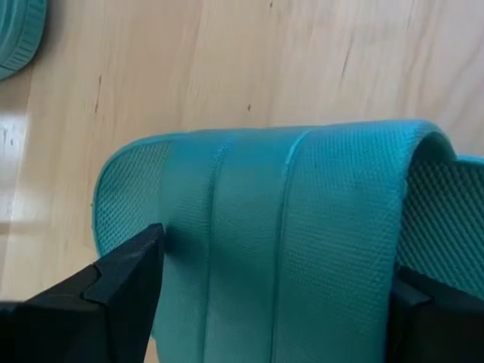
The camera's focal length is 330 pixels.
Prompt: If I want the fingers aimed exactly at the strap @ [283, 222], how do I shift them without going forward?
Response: Right by 1.3 cm, then up by 1.8 cm

